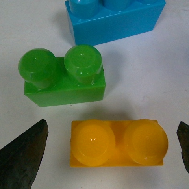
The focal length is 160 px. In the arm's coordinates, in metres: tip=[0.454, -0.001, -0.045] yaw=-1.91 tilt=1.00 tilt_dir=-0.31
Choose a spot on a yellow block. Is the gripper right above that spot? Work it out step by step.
Yellow block: at (117, 143)
Going straight down, the gripper lands at: (111, 127)
Error right in the picture ≈ 0.004 m
Error up in the picture ≈ -0.010 m
Picture right, in the arm's axes = (cos(yaw), sin(yaw)) = (cos(-1.91), sin(-1.91)) = (-0.333, -0.943)
Picture up, in the arm's axes = (-sin(yaw), cos(yaw)) = (0.943, -0.333)
Move = error right · picture right + error up · picture up = 0.004 · (-0.333, -0.943) + (-0.010) · (0.943, -0.333) = (-0.011, 0.000) m
Target = tip + move = (0.454, -0.001) + (-0.011, 0.000) = (0.443, -0.001) m
Length of the move = √((-0.011)² + 0.000²) = 0.011 m
Lined up (within 0.02 m)? 0.011 < 0.02, so yes
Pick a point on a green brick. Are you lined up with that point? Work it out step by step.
Green brick: at (66, 76)
Going straight down, the gripper lands at: (111, 127)
Error right in the picture ≈ -0.034 m
Error up in the picture ≈ 0.038 m
Picture right, in the arm's axes = (cos(yaw), sin(yaw)) = (cos(-1.91), sin(-1.91)) = (-0.333, -0.943)
Picture up, in the arm's axes = (-sin(yaw), cos(yaw)) = (0.943, -0.333)
Move = error right · picture right + error up · picture up = -0.034 · (-0.333, -0.943) + 0.038 · (0.943, -0.333) = (0.047, 0.019) m
Target = tip + move = (0.454, -0.001) + (0.047, 0.019) = (0.501, 0.018) m
Length of the move = √(0.047² + 0.019²) = 0.051 m
Lined up (within 0.02 m)? 0.051 ≥ 0.02, so no
